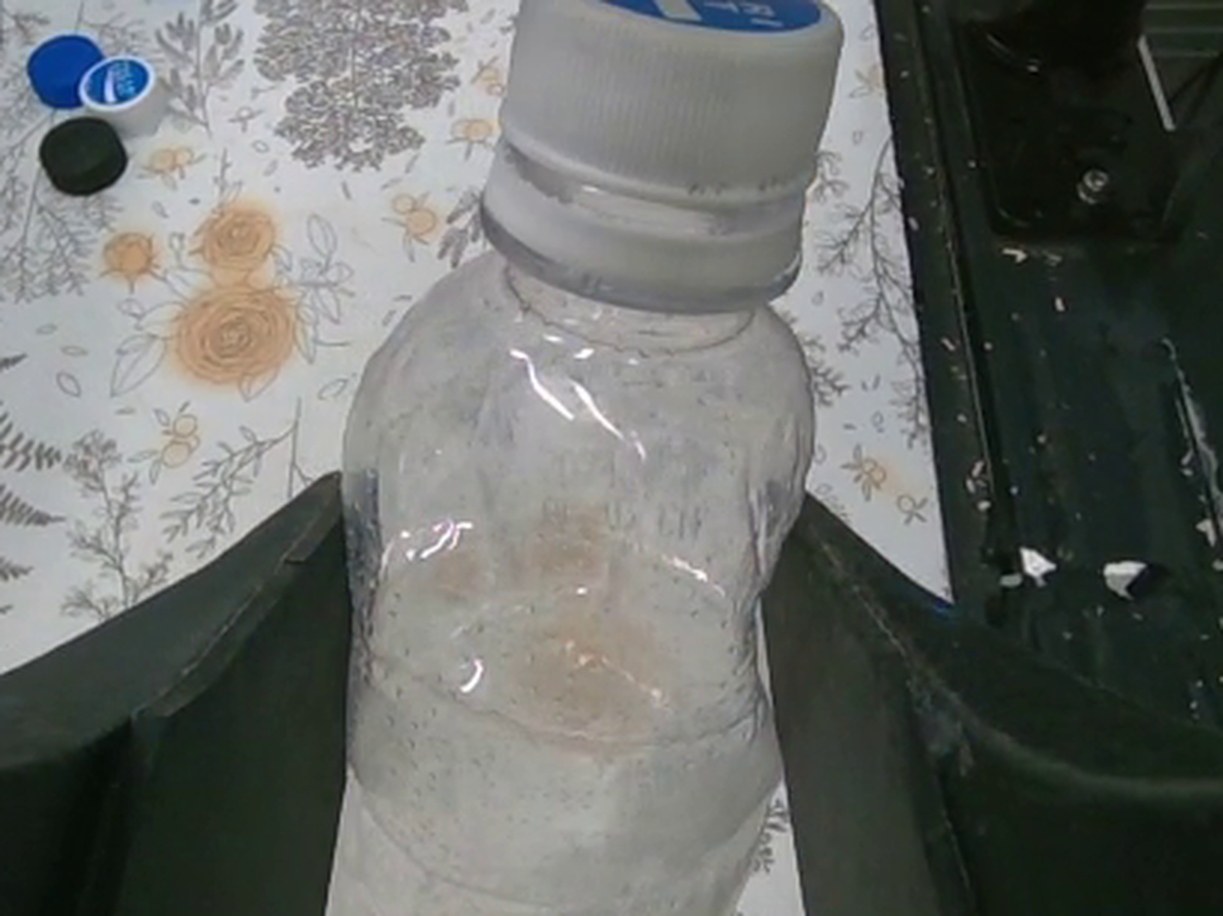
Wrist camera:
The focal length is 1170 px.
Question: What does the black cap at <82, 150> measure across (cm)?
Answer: 2.8 centimeters

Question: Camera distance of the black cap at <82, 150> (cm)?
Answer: 43.6 centimeters

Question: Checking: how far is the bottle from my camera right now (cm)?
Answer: 11.4 centimeters

